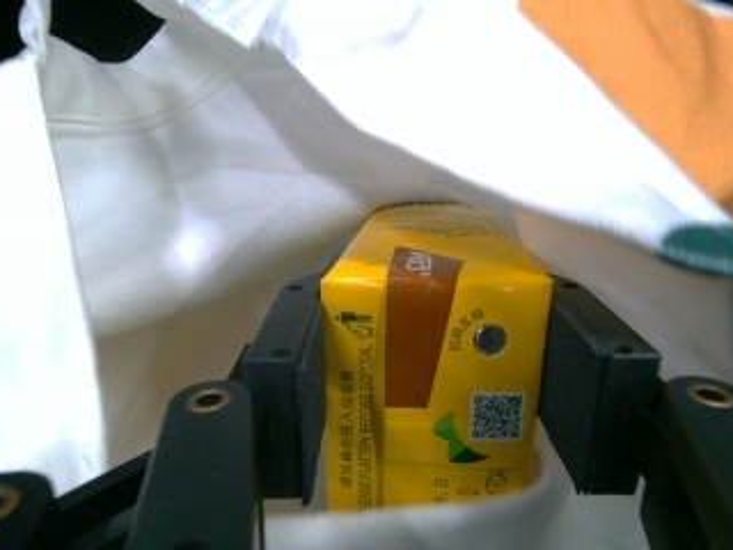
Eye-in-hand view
1. How far is the yellow drink carton at column 434, row 363 from where the picture was taken, in centimeters?
Approximately 8.5cm
2. What distance separates the spot at column 420, row 351 from the camera, in centimeters?
Approximately 8.4cm
3. Quick one: depth of the spot at column 514, row 390, in centimeters?
Approximately 8.5cm
4. Would you say the spot at column 415, row 395 lies more than 5cm from where the camera is? (yes/no)
Yes
5. Next, the distance between the spot at column 360, row 367 and the yellow drink carton at column 434, row 363. Measure in centimeters.
Approximately 1.3cm
6. The spot at column 360, row 367 — depth, in centimeters?
Approximately 8.6cm
7. Range to the spot at column 385, row 328, in centimeters?
Approximately 8.4cm
8. Would you say the spot at column 466, row 342 sits under 20cm away from the camera? (yes/no)
Yes
